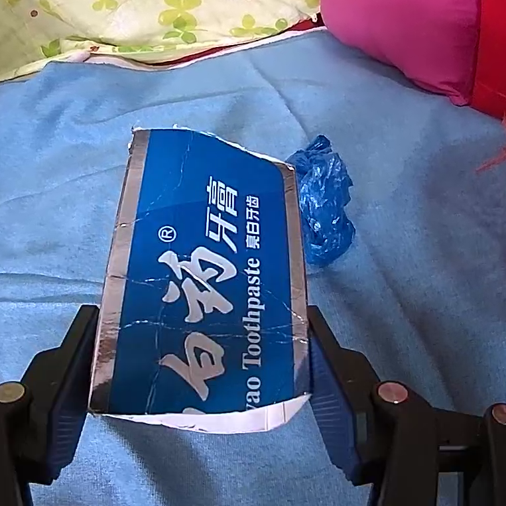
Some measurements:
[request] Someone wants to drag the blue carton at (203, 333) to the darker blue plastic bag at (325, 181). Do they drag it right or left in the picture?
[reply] Right.
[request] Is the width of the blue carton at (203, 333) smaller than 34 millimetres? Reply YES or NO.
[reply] NO.
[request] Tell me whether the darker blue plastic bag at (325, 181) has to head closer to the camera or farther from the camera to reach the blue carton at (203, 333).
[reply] Closer.
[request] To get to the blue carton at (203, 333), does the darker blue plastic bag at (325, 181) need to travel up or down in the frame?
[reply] Down.
